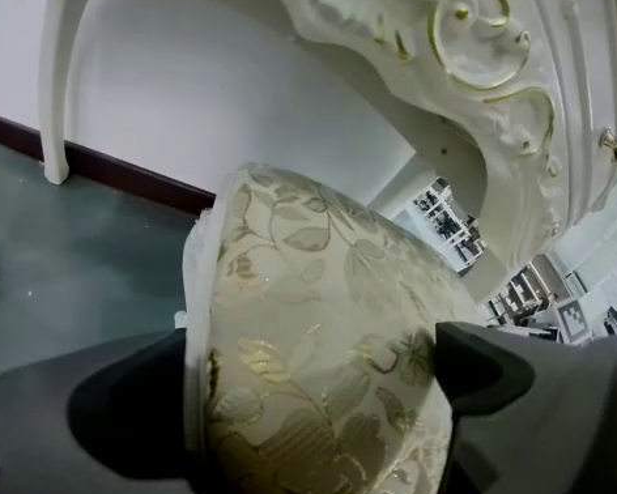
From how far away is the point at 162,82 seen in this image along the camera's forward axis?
31.4 cm

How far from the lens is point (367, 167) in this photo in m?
0.589

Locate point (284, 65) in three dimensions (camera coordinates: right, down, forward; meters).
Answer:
(-0.060, -0.401, 0.340)

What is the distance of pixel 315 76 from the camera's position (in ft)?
1.206

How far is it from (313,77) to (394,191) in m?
0.379

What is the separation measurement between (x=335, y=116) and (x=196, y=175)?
43.6 cm

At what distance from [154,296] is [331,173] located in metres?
0.588

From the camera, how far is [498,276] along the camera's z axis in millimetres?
269

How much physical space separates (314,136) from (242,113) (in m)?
0.198

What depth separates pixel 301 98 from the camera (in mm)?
407

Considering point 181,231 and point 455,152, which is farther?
point 181,231

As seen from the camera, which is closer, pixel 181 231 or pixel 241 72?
pixel 241 72

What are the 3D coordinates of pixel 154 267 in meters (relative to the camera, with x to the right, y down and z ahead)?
(-0.381, 0.054, 0.426)

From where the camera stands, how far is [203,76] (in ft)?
1.072

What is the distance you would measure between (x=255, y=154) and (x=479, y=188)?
565 mm

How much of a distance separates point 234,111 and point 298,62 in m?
0.193

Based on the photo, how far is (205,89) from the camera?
0.354 m

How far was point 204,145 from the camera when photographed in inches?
18.50

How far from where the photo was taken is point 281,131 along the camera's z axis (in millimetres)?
471

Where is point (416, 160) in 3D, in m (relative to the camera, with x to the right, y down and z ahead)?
(0.291, -0.235, 0.461)
